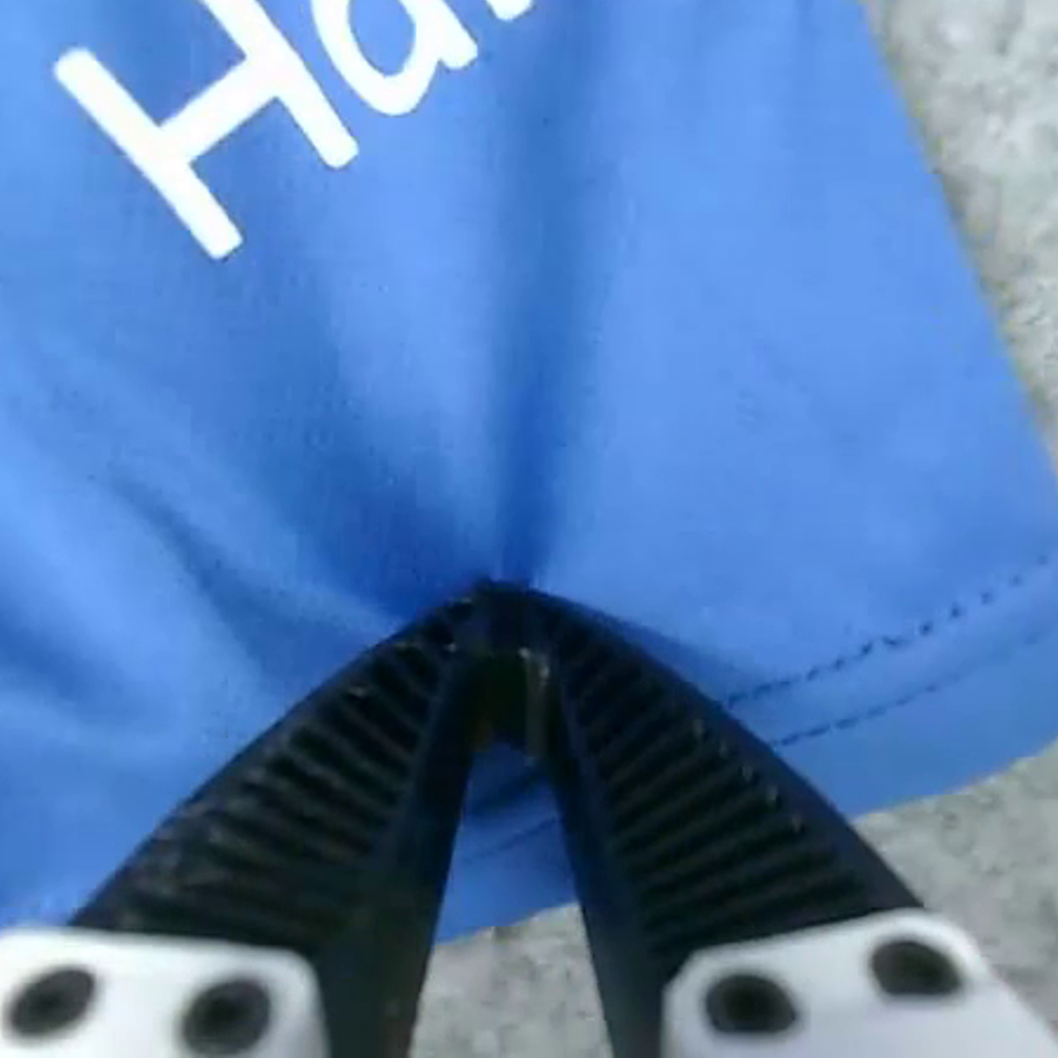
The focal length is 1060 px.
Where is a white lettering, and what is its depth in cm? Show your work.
Location: (271, 71)
Endpoints: (134, 163), (289, 45)
Size in pixels = √((289 − 134)² + (163 − 45)²) = 195 px
Real size ≈ 1.7 cm
Distance = focal length × real size ÷ size in pixels = 1060 × 1.7 ÷ 195 = 9.2 cm
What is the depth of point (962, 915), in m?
0.14
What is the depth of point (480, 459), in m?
0.11
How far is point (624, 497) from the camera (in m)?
0.11
